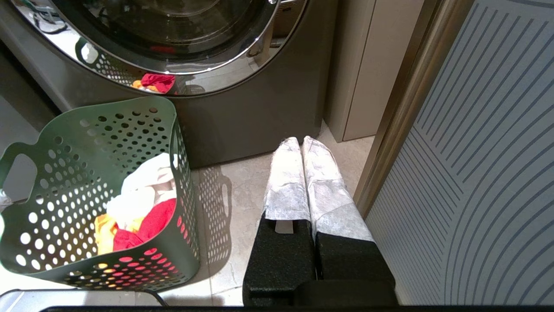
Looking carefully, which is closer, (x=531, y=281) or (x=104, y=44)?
(x=531, y=281)

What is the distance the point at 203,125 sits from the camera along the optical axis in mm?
739

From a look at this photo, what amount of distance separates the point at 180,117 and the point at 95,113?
184 millimetres

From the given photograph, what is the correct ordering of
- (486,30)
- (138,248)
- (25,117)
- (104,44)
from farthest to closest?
(25,117), (104,44), (138,248), (486,30)

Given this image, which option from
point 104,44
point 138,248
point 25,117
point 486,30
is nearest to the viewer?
point 486,30

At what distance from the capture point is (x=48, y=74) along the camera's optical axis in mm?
551

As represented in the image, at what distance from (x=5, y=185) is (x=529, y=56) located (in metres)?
0.74

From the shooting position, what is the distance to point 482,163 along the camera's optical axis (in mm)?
302

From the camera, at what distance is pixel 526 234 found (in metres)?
0.27

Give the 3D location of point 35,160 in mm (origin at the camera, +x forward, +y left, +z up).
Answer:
(524, 463, -4)

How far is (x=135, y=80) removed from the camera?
1.923ft

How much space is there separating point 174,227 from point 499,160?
0.46 m

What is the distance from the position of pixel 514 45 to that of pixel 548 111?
0.211ft

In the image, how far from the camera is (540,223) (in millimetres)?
255

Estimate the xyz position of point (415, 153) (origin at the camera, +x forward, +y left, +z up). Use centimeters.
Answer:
(41.4, -20.6, 0.7)

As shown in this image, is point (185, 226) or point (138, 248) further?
point (185, 226)

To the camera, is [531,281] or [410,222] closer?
[531,281]

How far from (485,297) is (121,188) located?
0.81 metres

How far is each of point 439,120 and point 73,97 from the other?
701 millimetres

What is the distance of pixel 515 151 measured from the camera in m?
0.26

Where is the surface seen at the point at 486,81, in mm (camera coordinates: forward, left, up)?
(276, -211, 77)

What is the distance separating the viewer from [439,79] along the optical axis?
1.099ft

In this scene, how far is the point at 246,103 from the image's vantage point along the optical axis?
718mm
